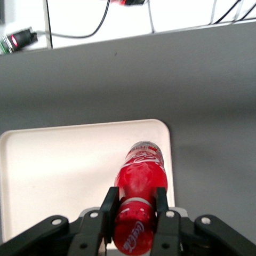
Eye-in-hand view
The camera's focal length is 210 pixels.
Between the tray at (54, 170) and the bottle at (138, 181), the one that lies farther from the camera is the tray.
Taking depth into account, the point at (64, 58) and the bottle at (138, 181) are 39.3 cm apart.
A straight line from the tray at (54, 170) to the point at (110, 95) would be 20.4 cm long.
The point at (197, 124) has a depth from the camera of 41.7 cm.
